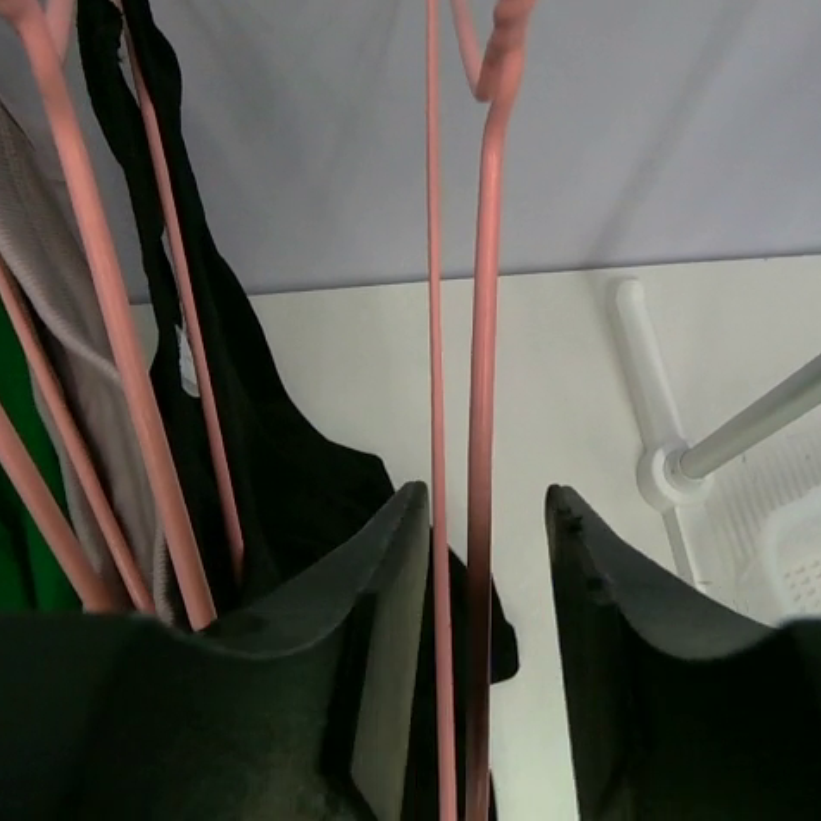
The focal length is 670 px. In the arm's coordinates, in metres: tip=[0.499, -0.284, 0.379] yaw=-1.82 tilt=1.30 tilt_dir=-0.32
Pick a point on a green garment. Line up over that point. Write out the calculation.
Green garment: at (4, 570)
Where the gripper would land: (376, 649)
Error right in the image ~ -0.181 m
Error up in the image ~ 0.016 m
Image right, in the arm's axes = (cos(yaw), sin(yaw)) = (cos(-1.82), sin(-1.82)) = (-0.247, -0.969)
Image up, in the arm's axes = (-sin(yaw), cos(yaw)) = (0.969, -0.247)
Move = error right * image right + error up * image up = -0.181 * (-0.247, -0.969) + 0.016 * (0.969, -0.247) = (0.060, 0.171) m
Goal = tip + move = (0.499, -0.284) + (0.060, 0.171) = (0.559, -0.113) m
Length of the move = sqrt(0.060**2 + 0.171**2) = 0.181 m
Lined up before moving (within 0.02 m)? 0.181 >= 0.02, so no
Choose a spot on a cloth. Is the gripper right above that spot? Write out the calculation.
Cloth: at (11, 192)
Where the gripper would land: (376, 649)
Error right in the image ~ -0.145 m
Error up in the image ~ 0.104 m
Image right, in the arm's axes = (cos(yaw), sin(yaw)) = (cos(-1.82), sin(-1.82)) = (-0.247, -0.969)
Image up, in the arm's axes = (-sin(yaw), cos(yaw)) = (0.969, -0.247)
Move = error right * image right + error up * image up = -0.145 * (-0.247, -0.969) + 0.104 * (0.969, -0.247) = (0.137, 0.115) m
Goal = tip + move = (0.499, -0.284) + (0.137, 0.115) = (0.636, -0.169) m
Length of the move = sqrt(0.137**2 + 0.115**2) = 0.179 m
Lined up (within 0.02 m)? 0.179 >= 0.02, so no
